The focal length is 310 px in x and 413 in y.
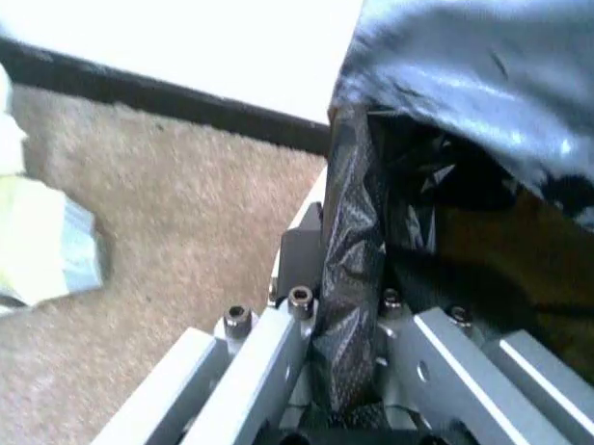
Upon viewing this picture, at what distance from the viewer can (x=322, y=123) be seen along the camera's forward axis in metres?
0.485

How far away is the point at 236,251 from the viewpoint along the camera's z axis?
16.93 inches

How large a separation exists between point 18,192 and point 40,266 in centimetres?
7.6

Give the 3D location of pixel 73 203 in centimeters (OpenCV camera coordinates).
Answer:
(-26.2, -1.7, 36.4)

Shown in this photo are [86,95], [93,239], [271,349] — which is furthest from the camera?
[86,95]

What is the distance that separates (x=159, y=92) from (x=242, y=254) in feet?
0.687

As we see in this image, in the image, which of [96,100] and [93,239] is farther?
[96,100]

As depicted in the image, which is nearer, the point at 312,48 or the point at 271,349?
the point at 271,349

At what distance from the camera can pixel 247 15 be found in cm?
36.6

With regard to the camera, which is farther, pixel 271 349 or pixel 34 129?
pixel 34 129

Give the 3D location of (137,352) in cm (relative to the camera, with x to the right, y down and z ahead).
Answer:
(-18.1, 11.1, 35.3)

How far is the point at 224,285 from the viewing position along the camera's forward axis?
40.9 cm

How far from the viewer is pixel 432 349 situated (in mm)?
75

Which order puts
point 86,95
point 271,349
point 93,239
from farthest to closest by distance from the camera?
1. point 86,95
2. point 93,239
3. point 271,349

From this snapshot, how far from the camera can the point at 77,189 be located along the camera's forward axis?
0.396 m

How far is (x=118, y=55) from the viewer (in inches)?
15.91

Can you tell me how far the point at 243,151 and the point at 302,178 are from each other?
0.323 feet

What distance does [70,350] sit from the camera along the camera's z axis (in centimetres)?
33.5

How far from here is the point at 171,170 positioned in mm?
443

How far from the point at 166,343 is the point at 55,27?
0.319 m

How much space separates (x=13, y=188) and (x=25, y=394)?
6.39 inches

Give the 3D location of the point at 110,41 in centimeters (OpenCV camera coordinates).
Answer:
(-23.5, -17.1, 39.1)

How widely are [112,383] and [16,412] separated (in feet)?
0.268
